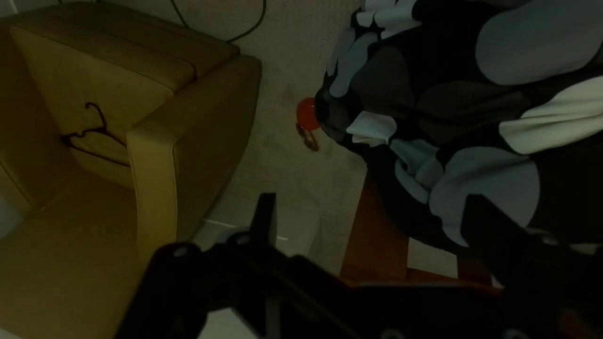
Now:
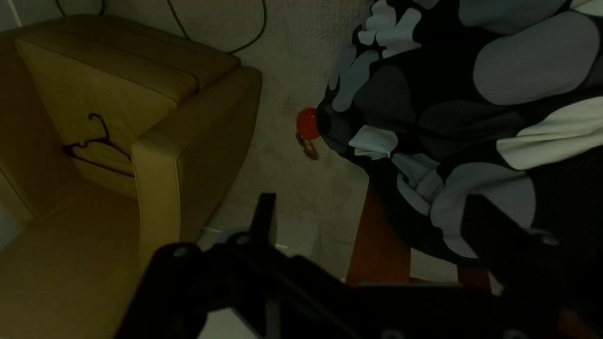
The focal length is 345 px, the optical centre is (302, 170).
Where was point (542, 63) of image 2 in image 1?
[549, 38]
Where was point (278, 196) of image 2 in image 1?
[278, 188]
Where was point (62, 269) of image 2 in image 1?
[61, 259]
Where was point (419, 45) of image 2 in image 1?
[419, 23]
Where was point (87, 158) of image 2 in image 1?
[85, 148]
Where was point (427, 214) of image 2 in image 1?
[425, 203]
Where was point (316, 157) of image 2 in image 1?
[317, 148]
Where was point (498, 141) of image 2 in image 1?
[501, 124]
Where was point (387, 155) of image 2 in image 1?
[385, 142]
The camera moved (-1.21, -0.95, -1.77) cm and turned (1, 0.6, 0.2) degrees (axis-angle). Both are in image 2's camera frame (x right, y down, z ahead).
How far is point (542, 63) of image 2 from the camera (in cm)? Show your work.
In image 1: (549, 38)
Lens distortion: small
Without the rotation = (549, 38) rotated by (-1, -0.6, -0.2) degrees = (542, 45)
Shift in y = 45 - 63 = -18 px
Pixels from centre = 45 - 170 = -125 px
Depth = (focal length · move down - pixels from centre · move ahead) / shift = (345 · (-0.95) - (-125) · (-1.77)) / (-18) = (-327.75 - 221.25) / (-18) = -549 / (-18) = 30.5 cm
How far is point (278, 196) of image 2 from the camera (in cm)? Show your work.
In image 1: (278, 188)
Lens distortion: small
Without the rotation = (278, 188) rotated by (-1, -0.6, -0.2) degrees = (274, 194)
Shift in x = 274 - 278 = -4 px, too small to triangulate
Depth by eye ≈ 158.6 cm
